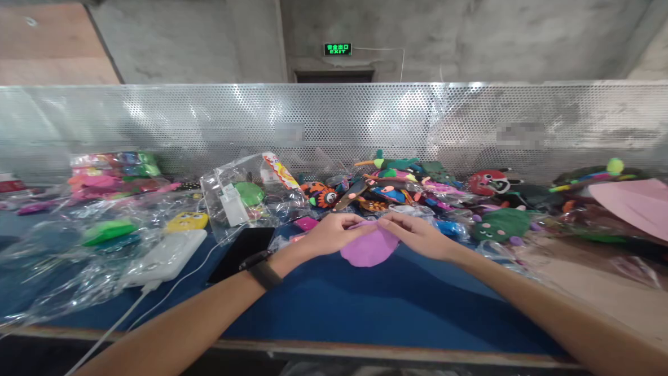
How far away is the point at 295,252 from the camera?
0.824 ft

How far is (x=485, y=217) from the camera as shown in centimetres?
43.5

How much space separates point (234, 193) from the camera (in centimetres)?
45.7

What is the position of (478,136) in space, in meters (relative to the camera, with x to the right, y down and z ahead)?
(0.502, -0.234, 0.616)

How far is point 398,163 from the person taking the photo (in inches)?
22.74

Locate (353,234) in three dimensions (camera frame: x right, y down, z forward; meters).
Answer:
(0.033, 0.103, 0.293)

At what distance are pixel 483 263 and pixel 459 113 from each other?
0.616m

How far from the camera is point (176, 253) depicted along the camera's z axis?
12.14 inches

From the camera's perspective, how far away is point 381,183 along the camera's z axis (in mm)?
567

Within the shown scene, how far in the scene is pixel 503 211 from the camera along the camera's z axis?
1.390 feet

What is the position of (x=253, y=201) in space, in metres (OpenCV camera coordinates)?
(-0.250, 0.055, 0.552)

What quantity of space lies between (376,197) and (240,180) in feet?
1.690

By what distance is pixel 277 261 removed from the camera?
0.792 feet

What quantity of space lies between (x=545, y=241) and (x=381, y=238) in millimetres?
417

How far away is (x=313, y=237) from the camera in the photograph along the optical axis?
0.271m
